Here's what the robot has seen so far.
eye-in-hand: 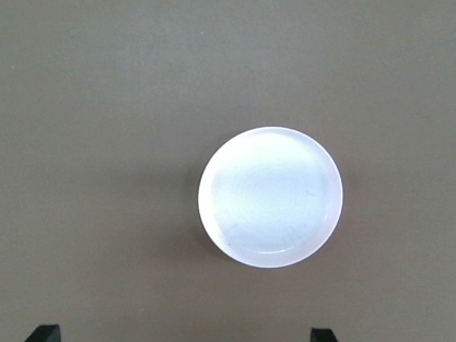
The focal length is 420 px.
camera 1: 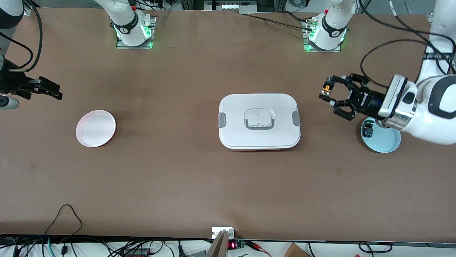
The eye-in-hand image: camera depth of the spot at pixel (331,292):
58.6 centimeters
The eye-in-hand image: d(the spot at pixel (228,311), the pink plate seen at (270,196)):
17.2 centimeters
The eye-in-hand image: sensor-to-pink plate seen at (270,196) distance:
56.0 centimeters
